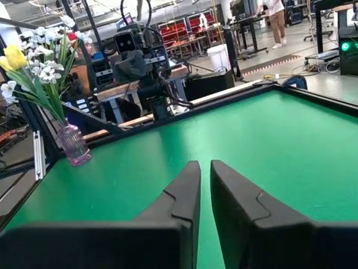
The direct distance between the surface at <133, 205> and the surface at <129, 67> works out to 296 millimeters.
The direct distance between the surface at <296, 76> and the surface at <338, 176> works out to 446 millimeters.
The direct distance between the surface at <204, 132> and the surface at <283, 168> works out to 250 millimeters.
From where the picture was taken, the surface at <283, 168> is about 386 millimeters away.
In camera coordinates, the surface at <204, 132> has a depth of 606 millimeters.
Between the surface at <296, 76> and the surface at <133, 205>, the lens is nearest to the surface at <133, 205>.
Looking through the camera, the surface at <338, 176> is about 333 millimeters away.
